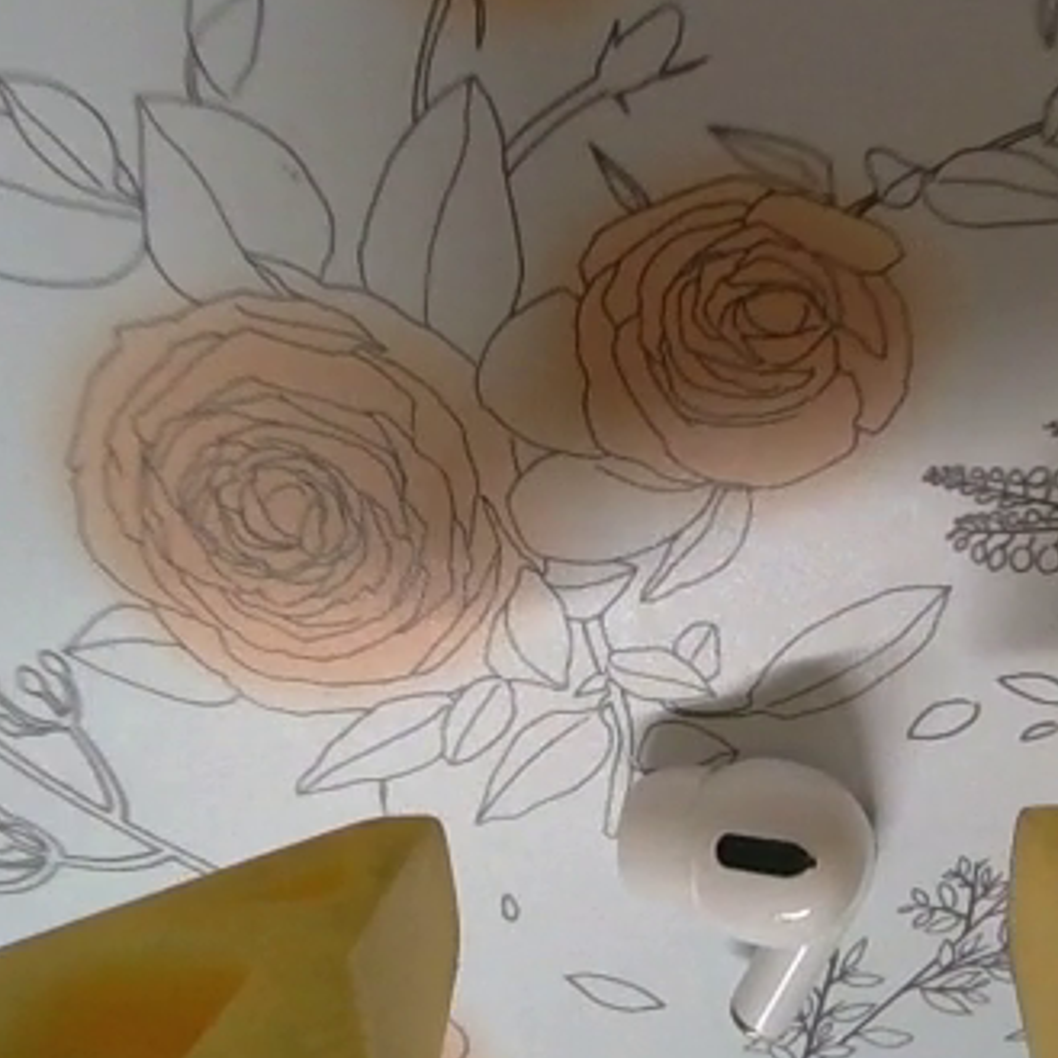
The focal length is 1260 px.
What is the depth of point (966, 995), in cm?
12.5
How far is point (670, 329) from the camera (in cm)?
9.8
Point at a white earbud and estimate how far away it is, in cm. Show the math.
Pixel: (760, 844)
Edges: (702, 912), (851, 794)
Apparent size = √((851 − 702)² + (912 − 794)²) = 190 px
Real size ≈ 1.6 cm
Depth = focal length × real size / apparent size = 1260 × 1.6 / 190 = 10.6 cm
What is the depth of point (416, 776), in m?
0.118
